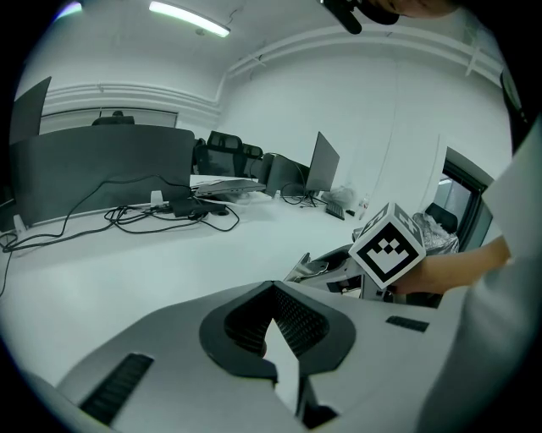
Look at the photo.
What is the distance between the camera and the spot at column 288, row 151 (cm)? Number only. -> 169.0
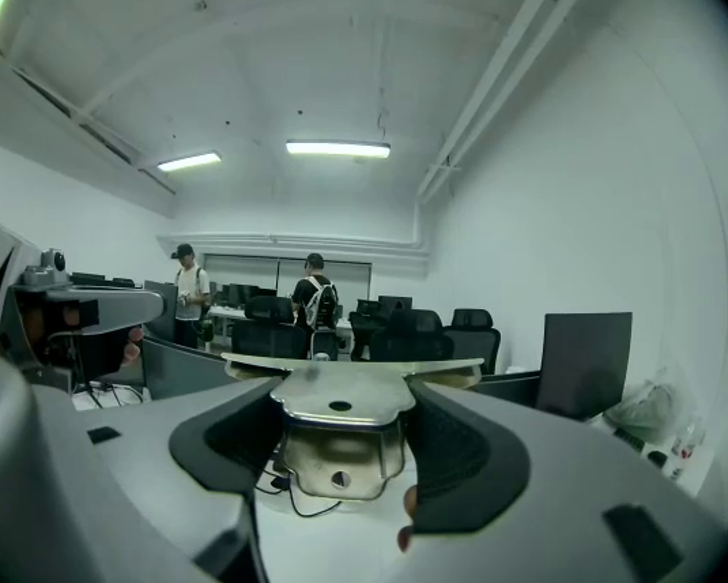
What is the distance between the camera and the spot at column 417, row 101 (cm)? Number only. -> 172.5
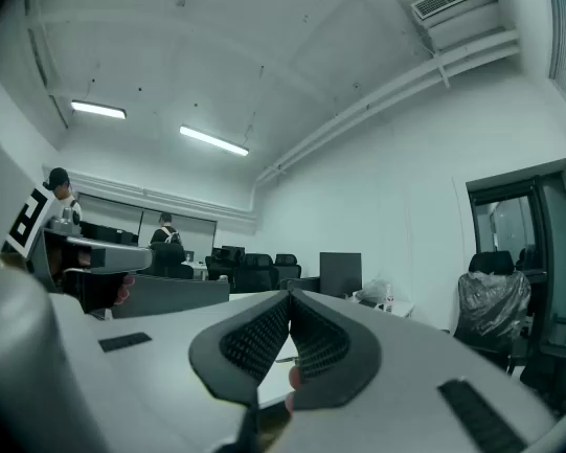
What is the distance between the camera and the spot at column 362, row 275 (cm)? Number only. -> 163.2
